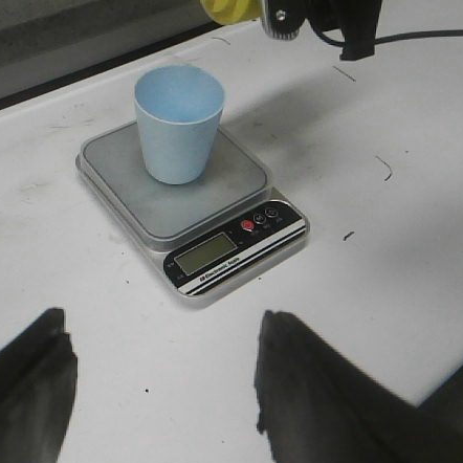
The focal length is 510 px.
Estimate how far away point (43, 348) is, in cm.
9.8
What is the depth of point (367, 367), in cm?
40.4
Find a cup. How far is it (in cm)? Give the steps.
Location: (179, 98)
Opposite edges: (179, 65), (179, 183)
Span in the image = 183 - 65 = 118 px
Physical span: about 10.1 cm
Depth = focal length * physical span / span in the image = 510 * 10.1 / 118 = 43.7 cm
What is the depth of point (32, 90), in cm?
59.8
